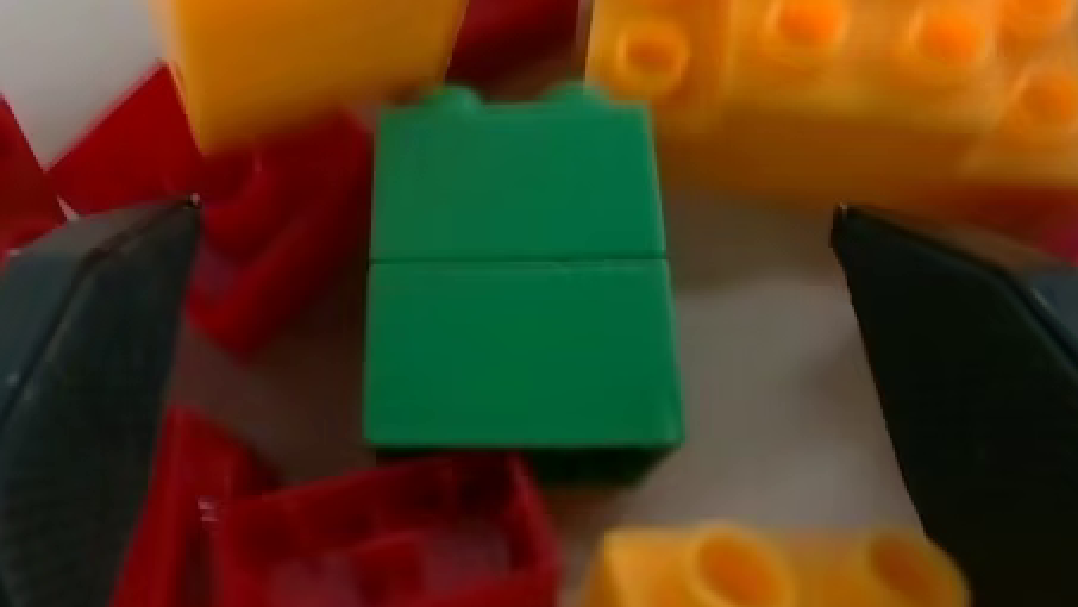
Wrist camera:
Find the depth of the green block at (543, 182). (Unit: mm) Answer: Looking through the camera, the green block at (543, 182) is about 103 mm away.
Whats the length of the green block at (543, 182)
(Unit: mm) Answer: The estimated length of the green block at (543, 182) is 31 mm.
